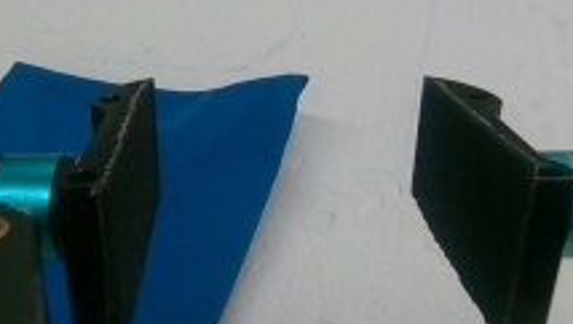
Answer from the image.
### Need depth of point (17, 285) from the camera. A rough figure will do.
6 centimeters

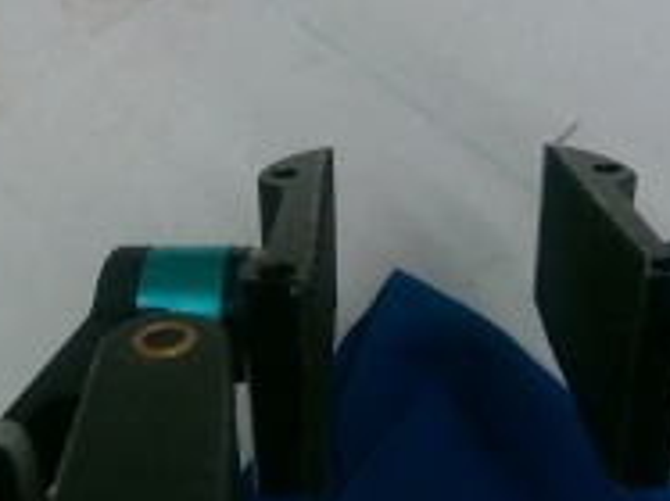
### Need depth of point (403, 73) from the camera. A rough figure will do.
14 centimeters

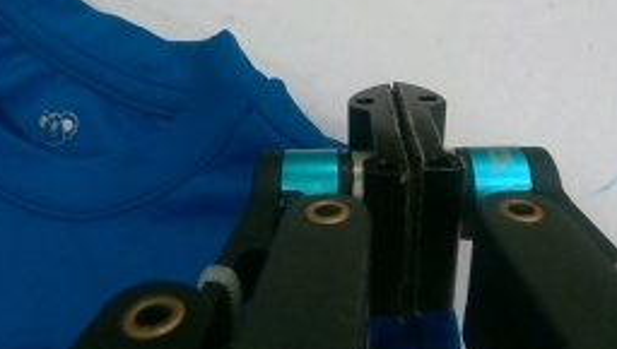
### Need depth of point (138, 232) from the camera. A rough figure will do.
16 centimeters

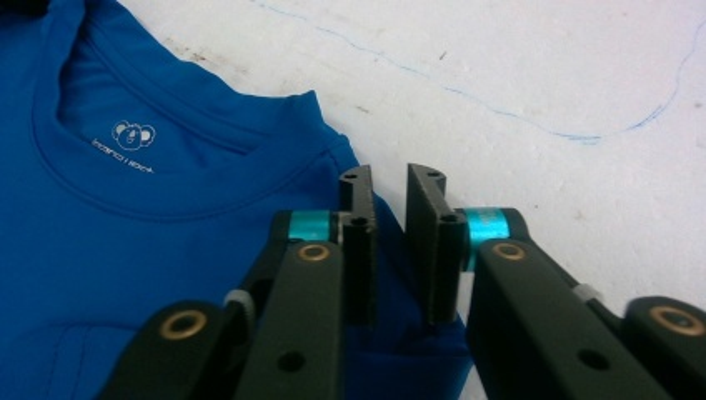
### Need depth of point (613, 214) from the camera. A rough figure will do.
11 centimeters

